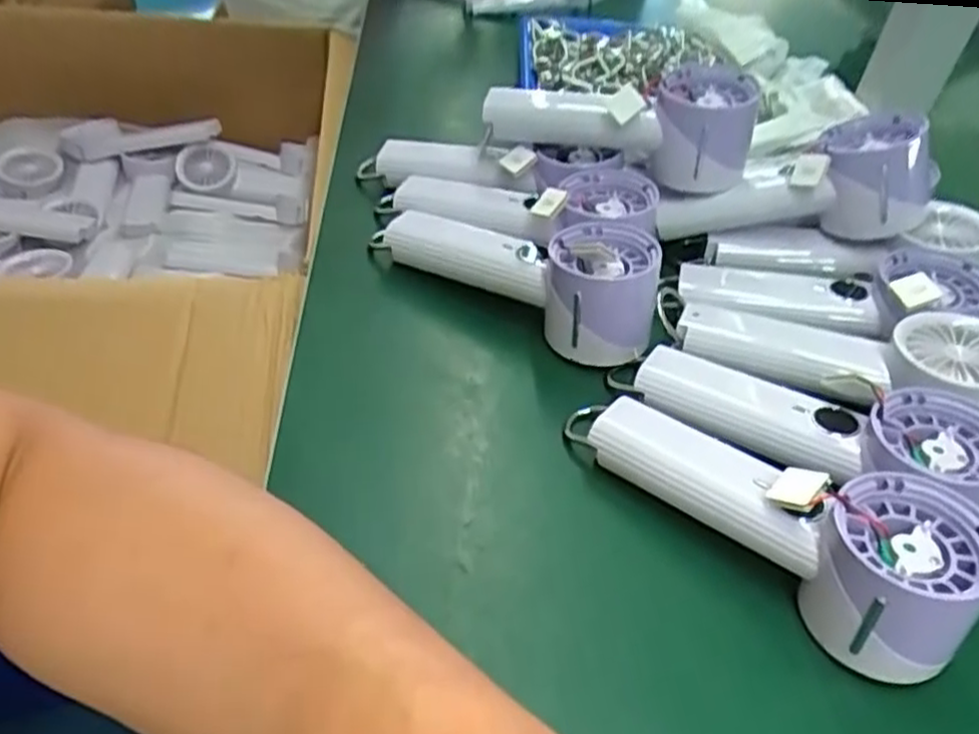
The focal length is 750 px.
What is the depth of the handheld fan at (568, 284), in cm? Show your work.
Endpoints: (369, 246), (657, 288)
Actual size: about 17.8 cm
Apparent size = sqrt((657 - 369)^2 + (288 - 246)^2) = 291 px
Depth = focal length * actual size / apparent size = 750 * 17.8 / 291 = 45.9 cm
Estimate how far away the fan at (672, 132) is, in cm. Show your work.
Endpoints: (490, 89), (750, 146)
Actual size: about 17.2 cm
Apparent size = sqrt((750 - 490)^2 + (146 - 89)^2) = 266 px
Depth = focal length * actual size / apparent size = 750 * 17.2 / 266 = 48.5 cm
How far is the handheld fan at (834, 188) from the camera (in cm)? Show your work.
Endpoints: (662, 195), (931, 195)
Actual size: about 17.5 cm
Apparent size = 931 - 662 = 269 px
Depth = focal length * actual size / apparent size = 750 * 17.5 / 269 = 48.8 cm
